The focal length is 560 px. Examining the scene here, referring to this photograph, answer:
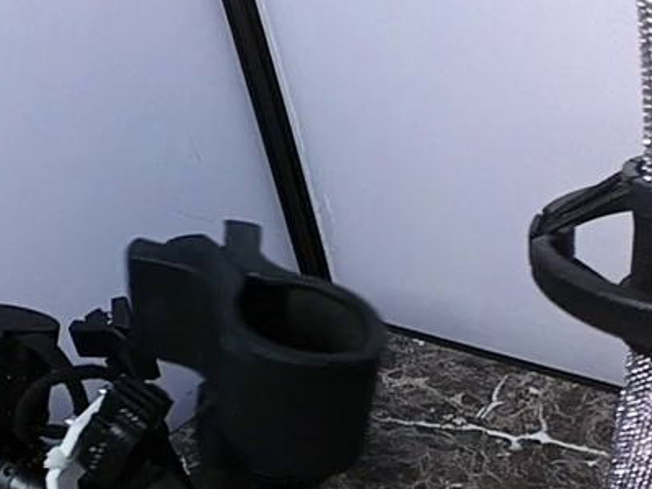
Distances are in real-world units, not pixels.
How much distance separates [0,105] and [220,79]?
0.28m

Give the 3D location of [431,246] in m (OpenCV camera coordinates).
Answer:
(0.121, 0.002, 0.637)

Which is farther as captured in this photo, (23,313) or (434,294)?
(434,294)

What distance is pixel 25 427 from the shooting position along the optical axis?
26.6 centimetres

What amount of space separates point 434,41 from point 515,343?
33.6 centimetres

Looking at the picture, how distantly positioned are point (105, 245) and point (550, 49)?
0.49 m

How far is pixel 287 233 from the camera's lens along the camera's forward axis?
2.509ft

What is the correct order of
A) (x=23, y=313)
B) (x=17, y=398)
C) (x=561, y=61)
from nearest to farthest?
(x=17, y=398) → (x=23, y=313) → (x=561, y=61)

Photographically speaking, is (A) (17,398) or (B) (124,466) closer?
(B) (124,466)

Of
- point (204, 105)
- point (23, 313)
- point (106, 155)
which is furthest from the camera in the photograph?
point (204, 105)

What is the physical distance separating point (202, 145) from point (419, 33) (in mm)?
291

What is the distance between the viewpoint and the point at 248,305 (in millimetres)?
167

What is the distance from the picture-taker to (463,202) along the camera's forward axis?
57.8 cm

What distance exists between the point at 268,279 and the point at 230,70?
0.56m

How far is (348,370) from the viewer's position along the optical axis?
0.14m

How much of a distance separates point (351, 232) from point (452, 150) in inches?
8.06

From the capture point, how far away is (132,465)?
9.10 inches

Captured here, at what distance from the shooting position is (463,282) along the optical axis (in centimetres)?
62.4

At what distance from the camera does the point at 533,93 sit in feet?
1.54

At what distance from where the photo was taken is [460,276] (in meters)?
0.62

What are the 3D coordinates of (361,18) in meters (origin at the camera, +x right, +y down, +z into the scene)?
(0.040, -0.241, 0.567)

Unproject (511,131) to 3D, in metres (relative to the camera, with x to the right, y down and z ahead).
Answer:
(0.175, -0.108, 0.504)

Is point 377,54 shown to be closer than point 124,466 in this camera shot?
No
